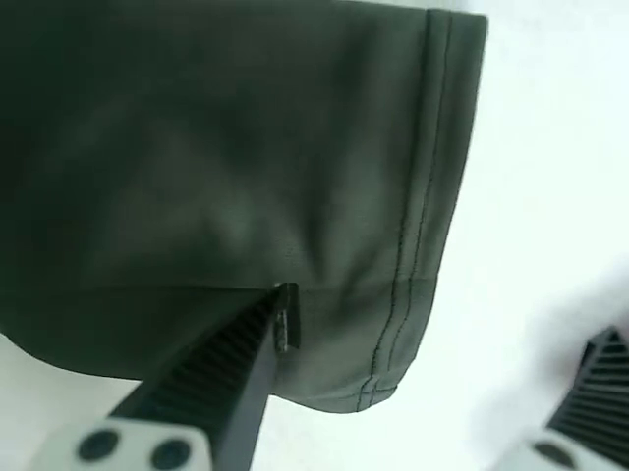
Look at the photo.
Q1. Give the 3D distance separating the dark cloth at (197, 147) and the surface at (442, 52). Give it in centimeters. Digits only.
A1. 9

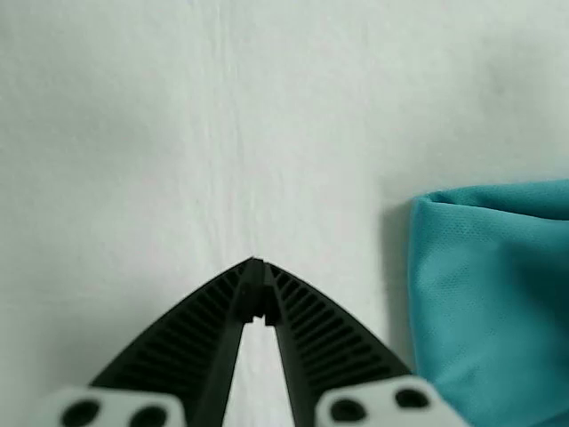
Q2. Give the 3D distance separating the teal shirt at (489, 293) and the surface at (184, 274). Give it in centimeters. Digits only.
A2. 16

